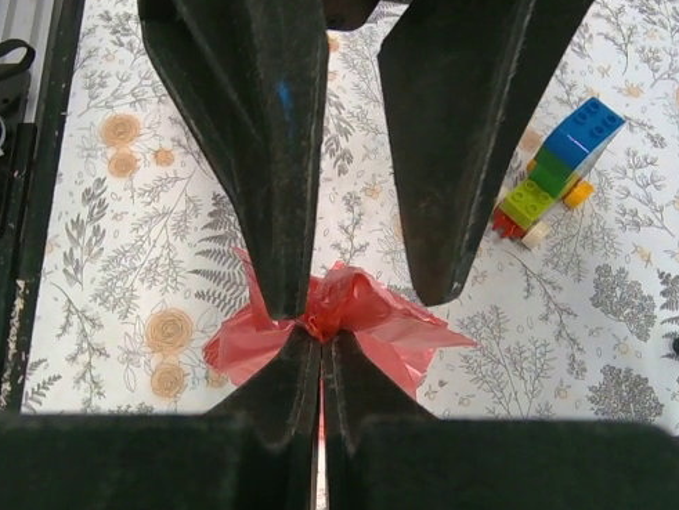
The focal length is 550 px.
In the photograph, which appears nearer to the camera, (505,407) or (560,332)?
(505,407)

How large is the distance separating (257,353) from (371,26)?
0.527 metres

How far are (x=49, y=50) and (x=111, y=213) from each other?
0.725 ft

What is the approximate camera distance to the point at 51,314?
1.488 ft

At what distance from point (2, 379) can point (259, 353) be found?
38.6cm

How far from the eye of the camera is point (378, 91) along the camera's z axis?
1.867ft

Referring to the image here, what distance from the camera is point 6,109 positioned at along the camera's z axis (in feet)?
1.723

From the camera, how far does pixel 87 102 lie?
541 mm

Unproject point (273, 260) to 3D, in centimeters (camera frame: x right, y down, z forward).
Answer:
(-1.3, 0.1, 11.0)

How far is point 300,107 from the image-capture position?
3.67 inches

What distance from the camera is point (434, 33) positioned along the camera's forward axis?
0.408 ft

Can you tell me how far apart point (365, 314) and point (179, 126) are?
463mm

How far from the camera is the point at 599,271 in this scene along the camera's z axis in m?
0.502

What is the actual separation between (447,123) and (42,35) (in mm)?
610

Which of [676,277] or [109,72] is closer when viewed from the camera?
[676,277]

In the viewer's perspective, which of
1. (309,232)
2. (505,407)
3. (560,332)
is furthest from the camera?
(560,332)

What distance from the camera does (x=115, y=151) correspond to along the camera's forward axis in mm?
521

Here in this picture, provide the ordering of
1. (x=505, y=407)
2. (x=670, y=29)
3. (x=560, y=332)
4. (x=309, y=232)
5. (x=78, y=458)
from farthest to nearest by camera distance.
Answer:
(x=670, y=29) → (x=560, y=332) → (x=505, y=407) → (x=309, y=232) → (x=78, y=458)

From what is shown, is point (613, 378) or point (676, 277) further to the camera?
point (676, 277)

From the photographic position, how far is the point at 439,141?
125 millimetres

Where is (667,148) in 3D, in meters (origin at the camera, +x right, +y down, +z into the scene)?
(0.339, -0.110, 0.564)

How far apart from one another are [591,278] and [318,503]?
0.480 metres

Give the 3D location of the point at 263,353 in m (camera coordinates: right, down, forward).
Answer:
(-0.023, 0.030, 0.165)
